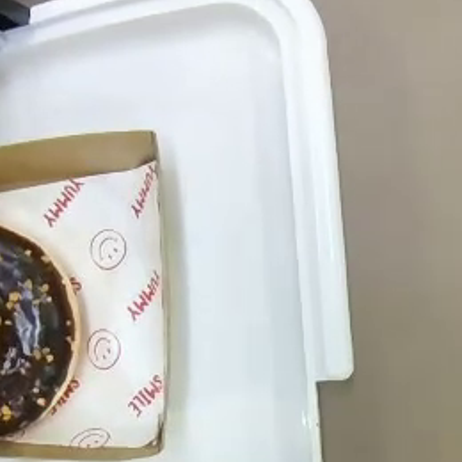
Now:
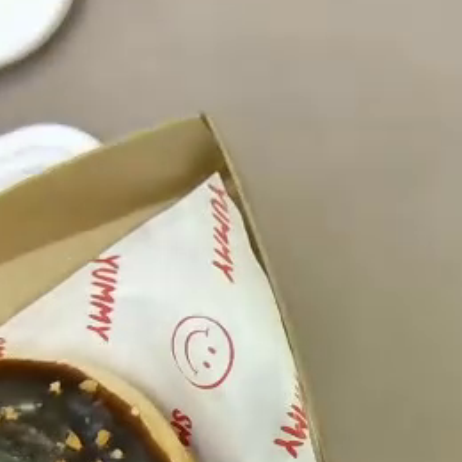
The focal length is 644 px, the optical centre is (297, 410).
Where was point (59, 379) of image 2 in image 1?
moved
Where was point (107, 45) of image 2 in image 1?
out of view
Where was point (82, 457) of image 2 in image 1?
moved
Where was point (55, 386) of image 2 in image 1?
moved
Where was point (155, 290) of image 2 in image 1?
moved
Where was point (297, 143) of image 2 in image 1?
out of view
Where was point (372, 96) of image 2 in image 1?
out of view
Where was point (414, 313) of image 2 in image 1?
out of view
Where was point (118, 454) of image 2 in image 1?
moved
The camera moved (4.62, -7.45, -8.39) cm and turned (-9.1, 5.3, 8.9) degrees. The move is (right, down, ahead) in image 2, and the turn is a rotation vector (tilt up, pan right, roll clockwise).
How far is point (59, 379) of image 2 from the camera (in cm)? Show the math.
In image 1: it moved, so can't triangulate
Depth ~ 13.8 cm
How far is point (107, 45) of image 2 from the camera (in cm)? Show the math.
In image 1: out of view, so can't triangulate
Depth ~ 27.7 cm
